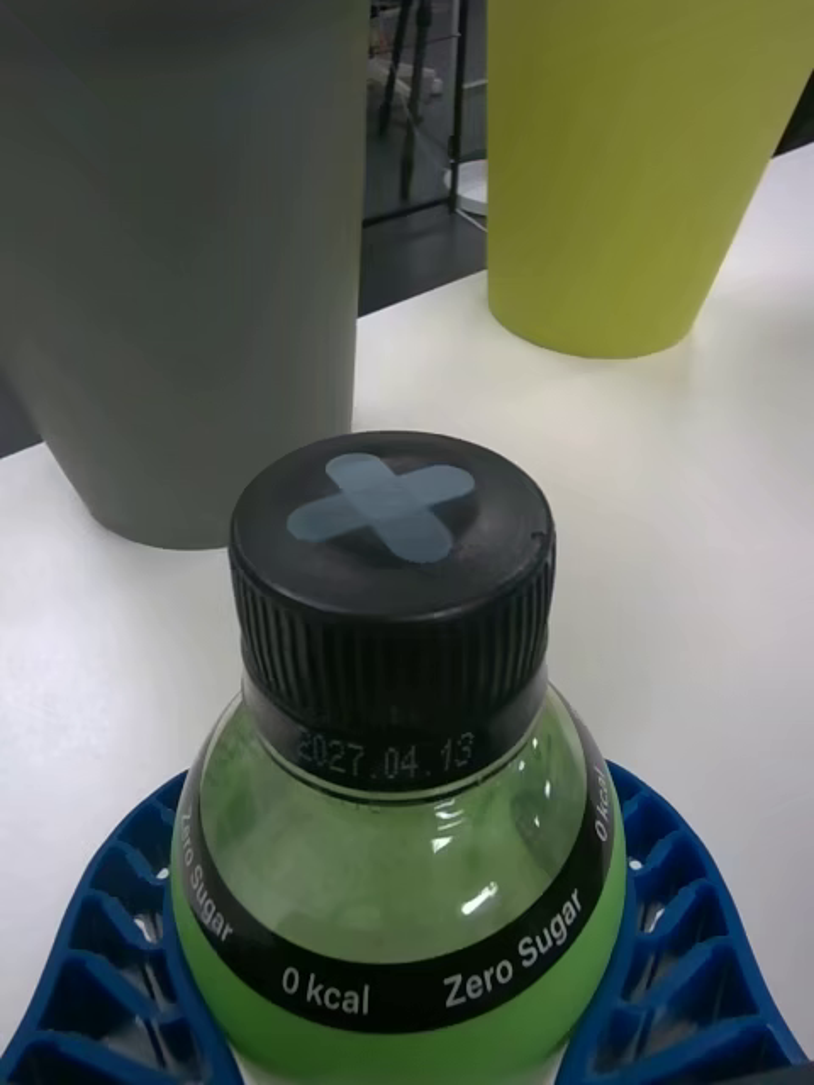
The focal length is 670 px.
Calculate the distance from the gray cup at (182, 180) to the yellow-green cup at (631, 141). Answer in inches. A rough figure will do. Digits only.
10

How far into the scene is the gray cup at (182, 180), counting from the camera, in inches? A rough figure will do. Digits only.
8

